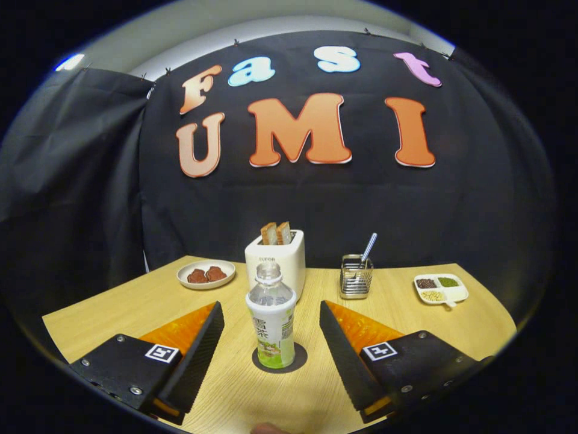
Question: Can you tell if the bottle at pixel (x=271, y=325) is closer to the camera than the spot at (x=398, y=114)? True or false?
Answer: True

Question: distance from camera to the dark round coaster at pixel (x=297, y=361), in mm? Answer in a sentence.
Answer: The dark round coaster at pixel (x=297, y=361) appears at a camera distance of 225 millimeters.

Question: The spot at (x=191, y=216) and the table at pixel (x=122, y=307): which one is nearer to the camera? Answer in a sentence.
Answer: Measured from the camera, the closer of the spot at (x=191, y=216) and the table at pixel (x=122, y=307) is the table at pixel (x=122, y=307).

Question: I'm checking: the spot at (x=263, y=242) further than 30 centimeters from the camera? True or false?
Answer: True

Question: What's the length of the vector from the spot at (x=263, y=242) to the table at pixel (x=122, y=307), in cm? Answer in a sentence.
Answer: Taking depth into account, the spot at (x=263, y=242) and the table at pixel (x=122, y=307) are 44.2 centimeters apart.

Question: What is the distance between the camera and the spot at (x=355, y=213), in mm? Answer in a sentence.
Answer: Along the camera's viewing axis, the spot at (x=355, y=213) is 581 millimeters out.

